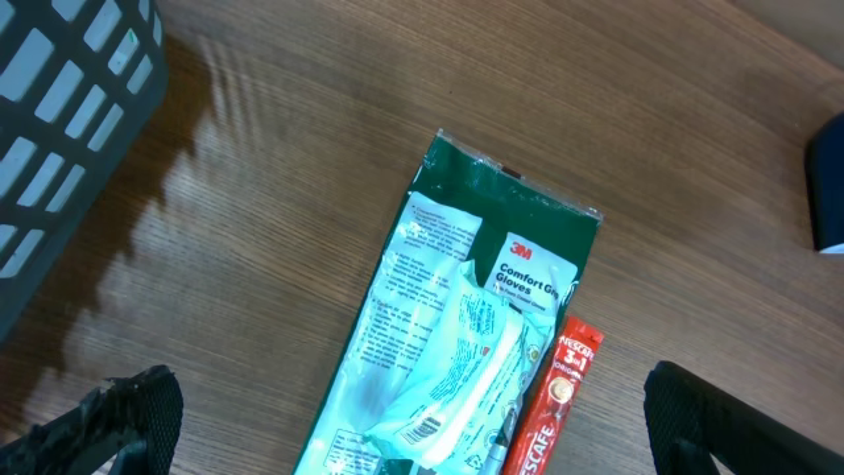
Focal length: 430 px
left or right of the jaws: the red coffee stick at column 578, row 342 With respect to the fingers, the red coffee stick at column 578, row 342 is located on the right.
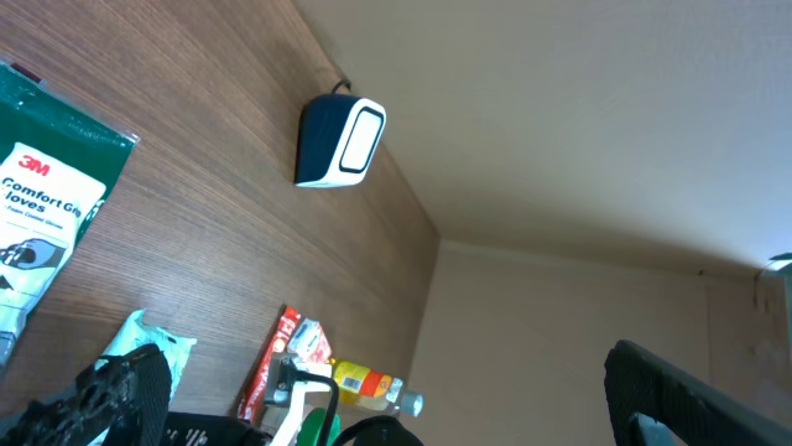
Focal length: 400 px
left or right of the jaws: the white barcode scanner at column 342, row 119 With respect to the fingers, the white barcode scanner at column 342, row 119 is located on the left.
